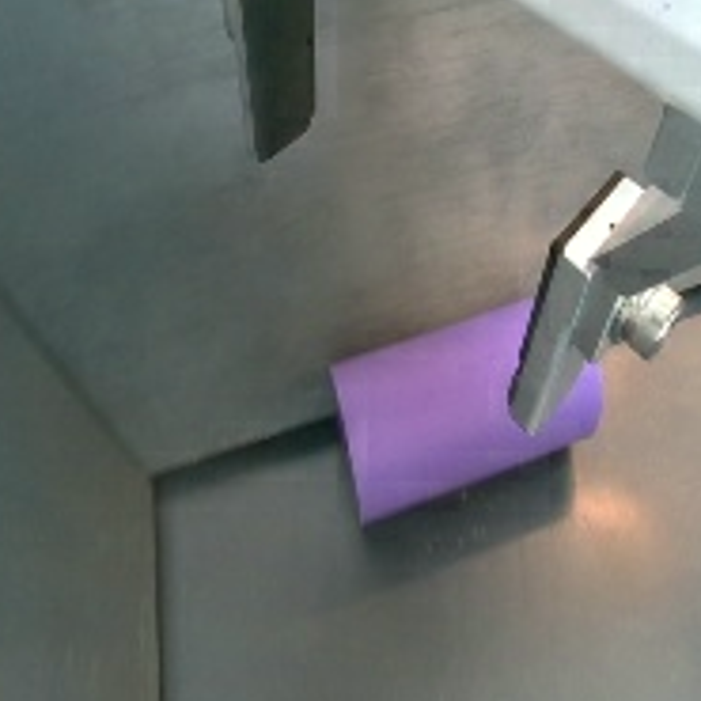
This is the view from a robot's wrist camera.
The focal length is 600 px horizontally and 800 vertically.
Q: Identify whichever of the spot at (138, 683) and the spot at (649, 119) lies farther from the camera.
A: The spot at (649, 119)
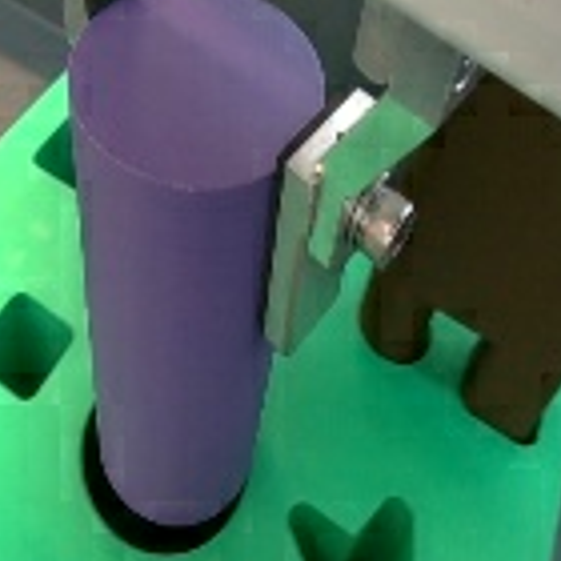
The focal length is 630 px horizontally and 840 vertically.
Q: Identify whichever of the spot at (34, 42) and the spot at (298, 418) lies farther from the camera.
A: The spot at (34, 42)
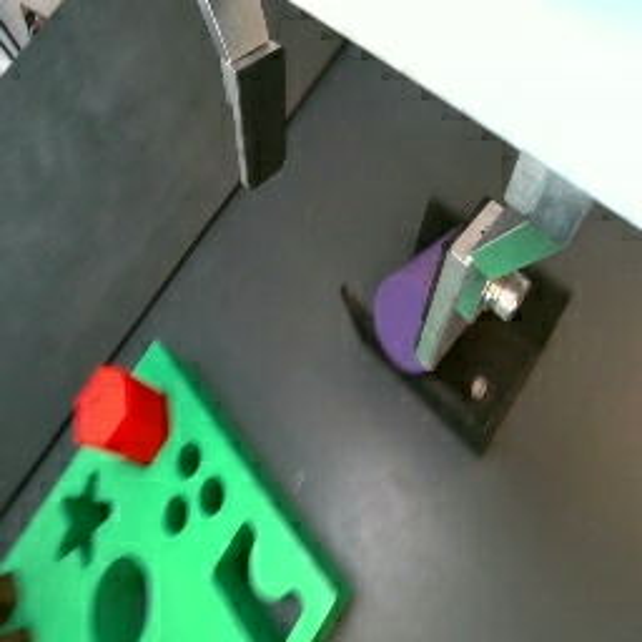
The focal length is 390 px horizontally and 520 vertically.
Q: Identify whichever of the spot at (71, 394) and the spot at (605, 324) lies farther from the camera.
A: The spot at (71, 394)
